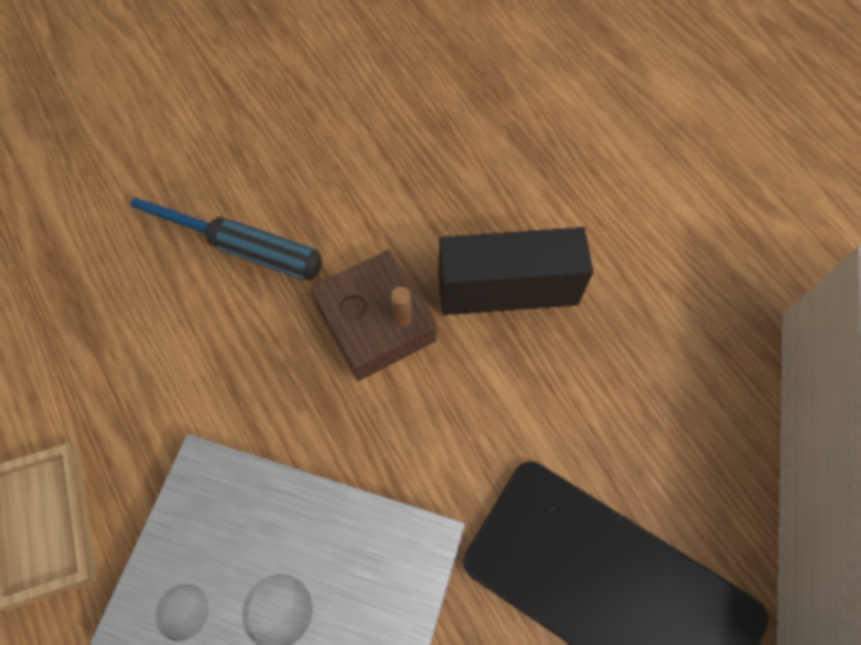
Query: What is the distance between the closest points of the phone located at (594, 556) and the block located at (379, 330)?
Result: Approximately 93 mm
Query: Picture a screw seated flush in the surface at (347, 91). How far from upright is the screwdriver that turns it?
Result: Approximately 0 degrees
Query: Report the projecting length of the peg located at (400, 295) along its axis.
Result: Approximately 31 mm
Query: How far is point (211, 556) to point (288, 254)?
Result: Approximately 185 mm
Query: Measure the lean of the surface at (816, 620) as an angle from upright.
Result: Approximately 0 degrees
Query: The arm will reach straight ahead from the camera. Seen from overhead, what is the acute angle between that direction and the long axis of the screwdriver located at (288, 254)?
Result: Approximately 70 degrees
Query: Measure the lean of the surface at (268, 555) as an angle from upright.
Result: Approximately 90 degrees
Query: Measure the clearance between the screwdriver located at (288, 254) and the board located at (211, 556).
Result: Approximately 116 mm
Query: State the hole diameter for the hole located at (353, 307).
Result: Approximately 17 mm
